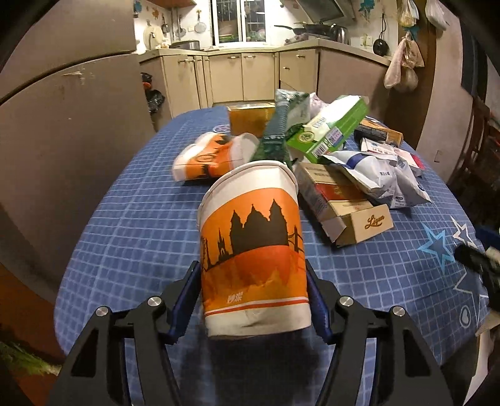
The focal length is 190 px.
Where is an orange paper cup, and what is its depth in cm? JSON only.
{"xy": [252, 250], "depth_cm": 8.4}
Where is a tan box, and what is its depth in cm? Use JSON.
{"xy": [366, 223], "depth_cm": 12.9}
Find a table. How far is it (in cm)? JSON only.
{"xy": [131, 218], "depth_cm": 18.9}
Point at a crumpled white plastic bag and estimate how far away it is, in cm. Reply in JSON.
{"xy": [378, 178], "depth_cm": 13.5}
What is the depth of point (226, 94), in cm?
214.2
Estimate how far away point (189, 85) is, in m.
1.117
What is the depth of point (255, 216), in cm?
9.1
